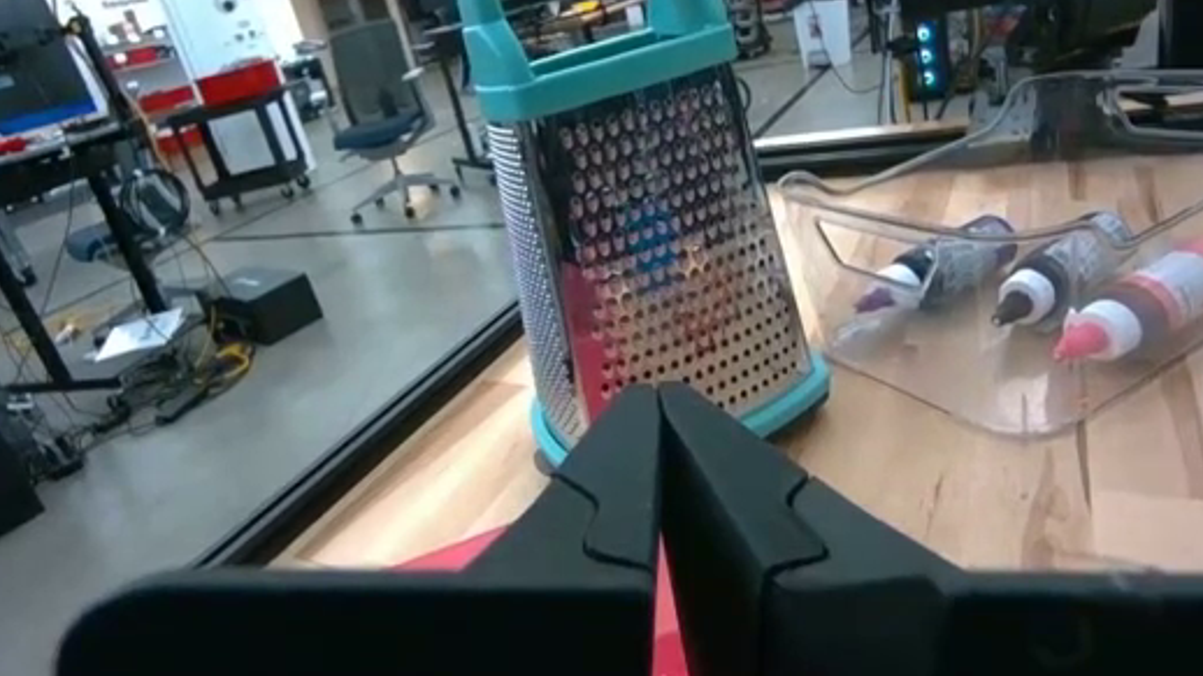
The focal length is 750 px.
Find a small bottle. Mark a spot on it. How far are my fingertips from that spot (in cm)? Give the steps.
Where the fingertips would meet: pixel (658, 410), depth ≈ 11.0 cm
Small bottle: pixel (1169, 293), depth ≈ 39.0 cm
Forward = object depth - fingertip depth = 39.0 - 11.0 = 28.0 cm
Right of the fingertips ≈ 29.4 cm
Down from the fingertips ≈ -1.1 cm
Straight-line distance = √(forward² + right² + down²) = √(28.0² + 29.4² + (-1.1)²) = 40.6 cm
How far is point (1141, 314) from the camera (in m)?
0.379
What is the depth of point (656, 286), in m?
0.335
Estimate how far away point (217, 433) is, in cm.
240.5
